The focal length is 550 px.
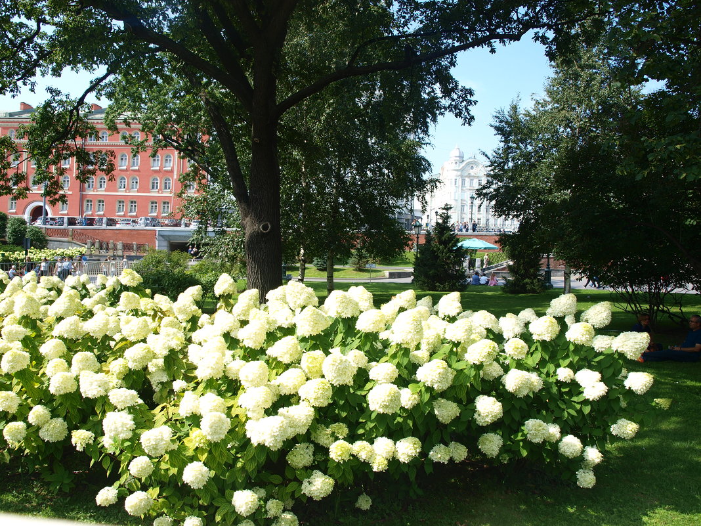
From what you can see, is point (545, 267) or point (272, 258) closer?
point (272, 258)

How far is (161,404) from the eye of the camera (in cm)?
425

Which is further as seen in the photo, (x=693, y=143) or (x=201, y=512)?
(x=693, y=143)

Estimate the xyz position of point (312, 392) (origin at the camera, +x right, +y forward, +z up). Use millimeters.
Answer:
(-245, 3562, -839)

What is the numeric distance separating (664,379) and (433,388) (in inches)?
245

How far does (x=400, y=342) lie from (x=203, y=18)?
787 cm

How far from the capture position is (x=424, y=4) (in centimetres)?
1059

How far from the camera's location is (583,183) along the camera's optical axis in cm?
1177

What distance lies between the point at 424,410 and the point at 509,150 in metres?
25.7

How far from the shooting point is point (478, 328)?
4258 millimetres

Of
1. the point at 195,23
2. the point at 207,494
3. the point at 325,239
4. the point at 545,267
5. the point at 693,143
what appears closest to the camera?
the point at 207,494

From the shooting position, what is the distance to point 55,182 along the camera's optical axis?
46.0ft

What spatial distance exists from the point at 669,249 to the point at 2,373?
443 inches

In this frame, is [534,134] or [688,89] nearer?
[688,89]

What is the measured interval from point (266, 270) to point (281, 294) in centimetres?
449

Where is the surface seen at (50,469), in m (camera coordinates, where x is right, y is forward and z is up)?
(-2.46, 4.49, -1.69)

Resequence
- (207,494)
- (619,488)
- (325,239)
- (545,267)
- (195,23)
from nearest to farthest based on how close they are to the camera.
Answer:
(207,494), (619,488), (195,23), (325,239), (545,267)

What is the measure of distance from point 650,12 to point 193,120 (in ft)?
45.6

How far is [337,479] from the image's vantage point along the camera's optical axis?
3.55m

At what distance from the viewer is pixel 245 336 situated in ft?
13.3

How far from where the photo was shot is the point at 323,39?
16391 mm

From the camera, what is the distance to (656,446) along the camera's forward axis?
551cm

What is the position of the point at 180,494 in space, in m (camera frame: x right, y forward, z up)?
(-1.13, 3.67, -1.55)
